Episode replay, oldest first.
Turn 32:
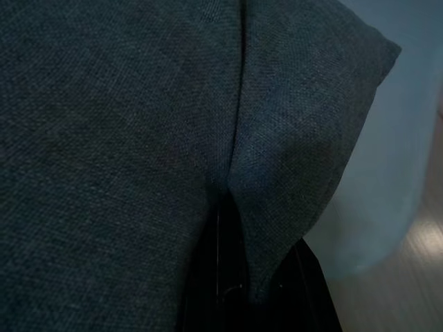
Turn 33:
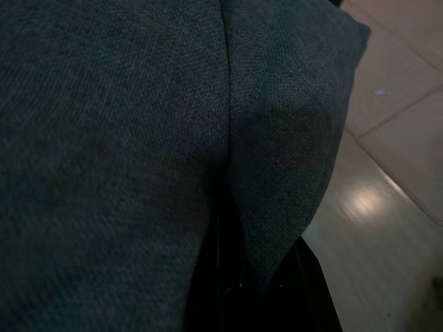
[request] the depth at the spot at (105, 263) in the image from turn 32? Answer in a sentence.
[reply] The spot at (105, 263) in the image from turn 32 lies at roughly 6cm from the camera.
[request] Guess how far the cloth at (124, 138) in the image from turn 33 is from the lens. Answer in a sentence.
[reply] From the lens, the cloth at (124, 138) in the image from turn 33 is about 7cm away.
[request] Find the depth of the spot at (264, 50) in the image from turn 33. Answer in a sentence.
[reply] From the lens, the spot at (264, 50) in the image from turn 33 is about 9cm away.
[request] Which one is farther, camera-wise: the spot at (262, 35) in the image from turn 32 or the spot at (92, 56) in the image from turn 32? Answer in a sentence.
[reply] Of the pair the spot at (262, 35) in the image from turn 32 and the spot at (92, 56) in the image from turn 32, the one farther out is the spot at (262, 35) in the image from turn 32.
